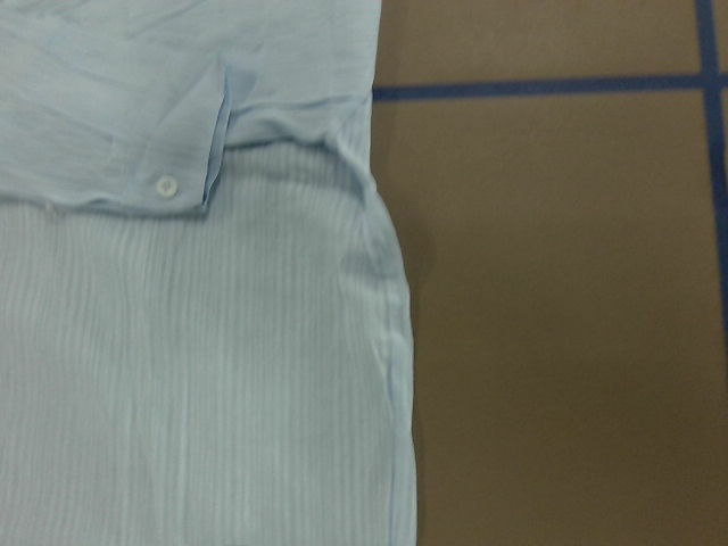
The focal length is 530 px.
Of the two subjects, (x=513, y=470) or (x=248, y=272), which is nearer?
(x=513, y=470)

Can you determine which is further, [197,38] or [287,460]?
[197,38]

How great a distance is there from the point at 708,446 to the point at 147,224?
0.334 m

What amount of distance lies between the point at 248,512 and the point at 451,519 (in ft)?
0.361

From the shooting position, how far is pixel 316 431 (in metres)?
0.292

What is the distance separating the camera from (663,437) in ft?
0.902

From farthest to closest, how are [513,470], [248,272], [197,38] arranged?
1. [197,38]
2. [248,272]
3. [513,470]

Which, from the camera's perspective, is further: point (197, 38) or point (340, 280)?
point (197, 38)

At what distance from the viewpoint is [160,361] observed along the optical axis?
30.4 centimetres

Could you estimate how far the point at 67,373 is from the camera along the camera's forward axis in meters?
0.308

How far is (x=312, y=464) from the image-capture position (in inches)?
11.39

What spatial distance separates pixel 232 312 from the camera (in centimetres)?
30.4

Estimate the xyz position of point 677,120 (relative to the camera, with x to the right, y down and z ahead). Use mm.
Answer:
(177, -86, 297)

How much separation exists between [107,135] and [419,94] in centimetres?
18.9

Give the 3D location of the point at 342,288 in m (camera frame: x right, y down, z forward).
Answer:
(-0.013, 0.010, 0.297)

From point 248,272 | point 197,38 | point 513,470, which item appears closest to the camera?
point 513,470

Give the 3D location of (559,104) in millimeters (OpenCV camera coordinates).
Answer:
(112, -97, 304)

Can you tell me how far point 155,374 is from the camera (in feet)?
0.997

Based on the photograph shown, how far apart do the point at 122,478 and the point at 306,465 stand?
0.106 m

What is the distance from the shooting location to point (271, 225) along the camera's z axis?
0.307 m

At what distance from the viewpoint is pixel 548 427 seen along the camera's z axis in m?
0.281

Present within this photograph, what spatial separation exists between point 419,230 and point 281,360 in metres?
0.108

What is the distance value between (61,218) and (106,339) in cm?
8.0
